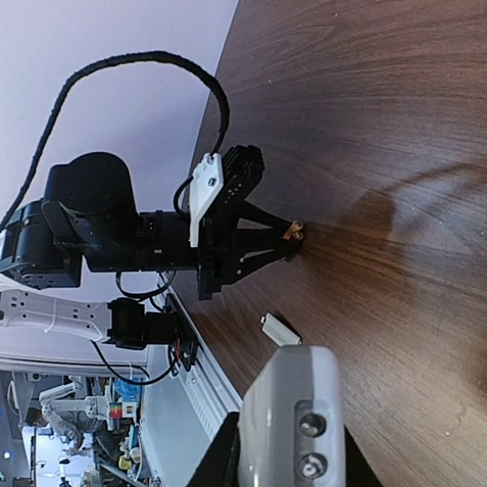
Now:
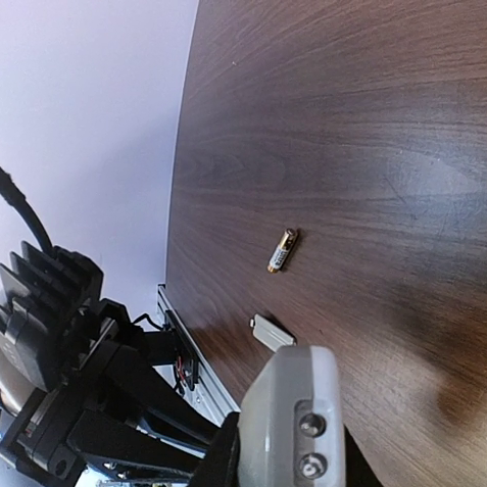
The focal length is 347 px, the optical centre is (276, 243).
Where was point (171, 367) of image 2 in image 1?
[165, 347]
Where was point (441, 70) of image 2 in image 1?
[456, 152]
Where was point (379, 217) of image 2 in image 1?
[387, 255]
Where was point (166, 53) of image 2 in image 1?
[199, 49]
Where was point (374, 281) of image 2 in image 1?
[375, 303]
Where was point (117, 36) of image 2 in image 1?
[154, 25]
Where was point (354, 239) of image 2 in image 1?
[364, 267]
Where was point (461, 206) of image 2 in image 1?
[451, 261]
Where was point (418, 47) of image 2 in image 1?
[441, 127]
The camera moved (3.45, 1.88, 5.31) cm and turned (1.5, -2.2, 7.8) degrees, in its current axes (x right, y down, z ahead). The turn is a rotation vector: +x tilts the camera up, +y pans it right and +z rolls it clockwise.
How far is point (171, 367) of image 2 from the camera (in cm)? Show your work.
Same point in image 1: (165, 347)
Lens distortion: too large to triangulate
Depth: about 65.8 cm
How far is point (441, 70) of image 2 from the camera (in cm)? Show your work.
Same point in image 1: (456, 152)
Lens distortion: too large to triangulate
Depth: about 15.6 cm
